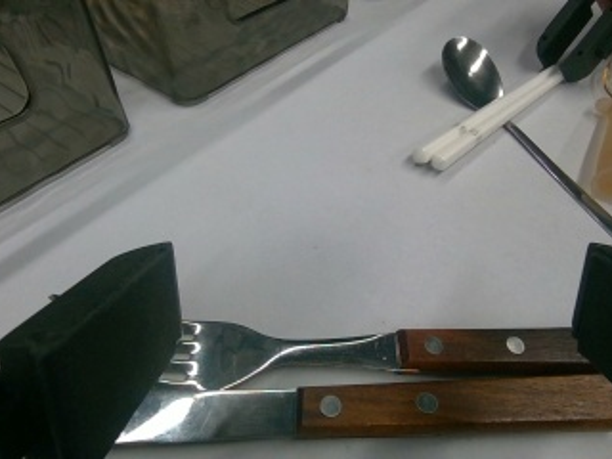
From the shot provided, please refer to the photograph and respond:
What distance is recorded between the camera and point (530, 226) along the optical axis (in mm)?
172

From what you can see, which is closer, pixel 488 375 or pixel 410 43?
pixel 488 375

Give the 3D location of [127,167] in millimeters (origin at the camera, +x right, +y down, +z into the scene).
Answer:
(-78, -27, 189)

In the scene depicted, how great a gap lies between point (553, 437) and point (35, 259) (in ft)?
0.605

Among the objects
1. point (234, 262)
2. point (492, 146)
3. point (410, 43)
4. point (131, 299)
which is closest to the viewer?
point (131, 299)

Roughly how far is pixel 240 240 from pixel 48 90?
0.091 meters

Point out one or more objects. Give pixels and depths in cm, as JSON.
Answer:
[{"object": "wood-handled fork", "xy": [316, 349], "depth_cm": 13.3}]

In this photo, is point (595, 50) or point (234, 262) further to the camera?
point (595, 50)

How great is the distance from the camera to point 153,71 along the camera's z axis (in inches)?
8.39

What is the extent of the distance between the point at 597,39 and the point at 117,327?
0.919 feet

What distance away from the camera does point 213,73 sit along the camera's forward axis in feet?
0.712

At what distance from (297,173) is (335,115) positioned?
1.91 inches

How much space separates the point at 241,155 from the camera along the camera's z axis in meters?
0.196

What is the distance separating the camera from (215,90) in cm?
22.6

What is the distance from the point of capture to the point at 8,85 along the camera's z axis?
0.152m

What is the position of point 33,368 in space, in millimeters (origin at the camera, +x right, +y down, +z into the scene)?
(-35, 18, 56)

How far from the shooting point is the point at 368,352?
0.430 feet

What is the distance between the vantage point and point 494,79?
8.82 inches
